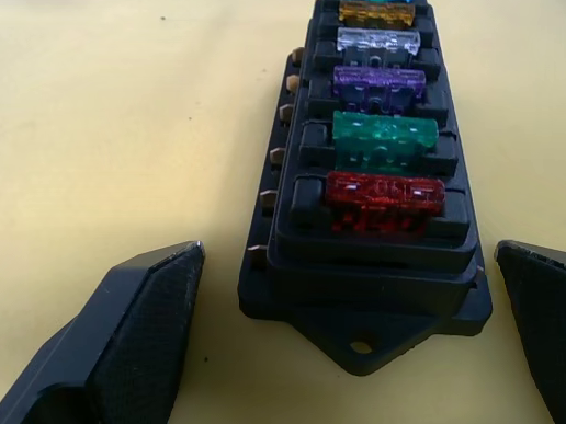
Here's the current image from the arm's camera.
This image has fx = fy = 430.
<question>What's the distance to the fuse box at [370, 244] from the camera position? Measure in inches.</question>
<answer>3.1 inches</answer>
<question>Please report the distance between the lens and pixel [150, 419]. Measure in inches.</question>
<answer>2.9 inches</answer>
<question>What is the distance between the camera and pixel [434, 284]? Measure in inches.</question>
<answer>3.1 inches</answer>
<question>Checking: how far is pixel [236, 142] from my camera right now? Measure in inches.</question>
<answer>5.2 inches</answer>
<question>depth from camera for pixel [316, 44]
Measure in inches.</question>
<answer>4.8 inches</answer>
